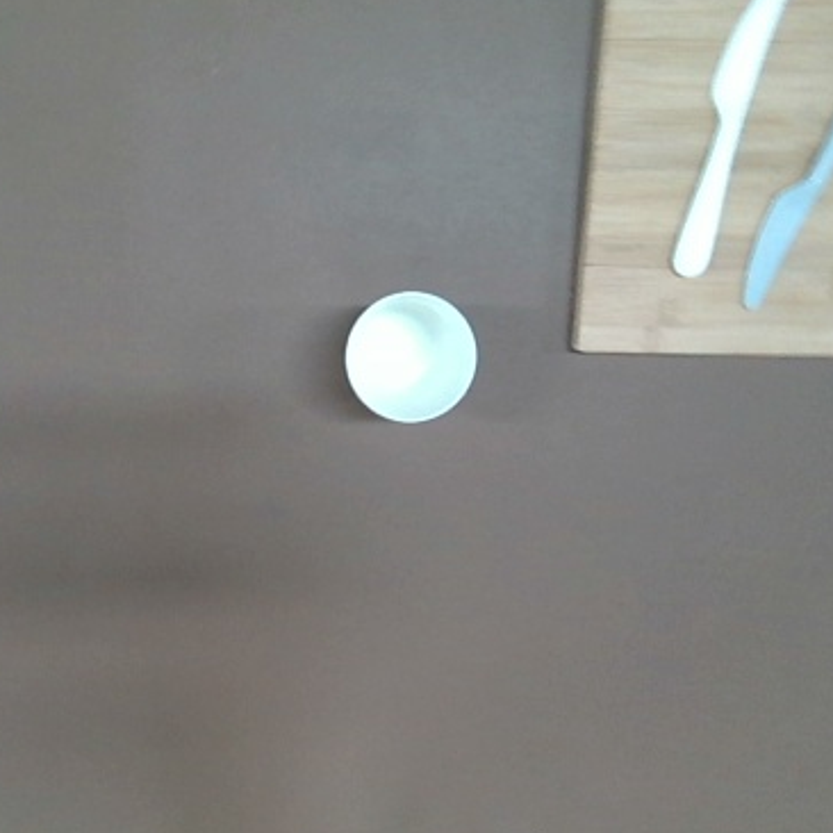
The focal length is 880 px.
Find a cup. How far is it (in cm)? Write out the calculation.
Pixel: (413, 344)
Endpoints: (411, 292), (411, 422)
Apparent size = 422 - 292 = 130 px
True size ≈ 8.4 cm
Distance = focal length * true size / apparent size = 880 * 8.4 / 130 = 56.9 cm
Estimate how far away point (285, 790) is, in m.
0.69
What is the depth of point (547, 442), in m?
0.61
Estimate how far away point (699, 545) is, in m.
0.63
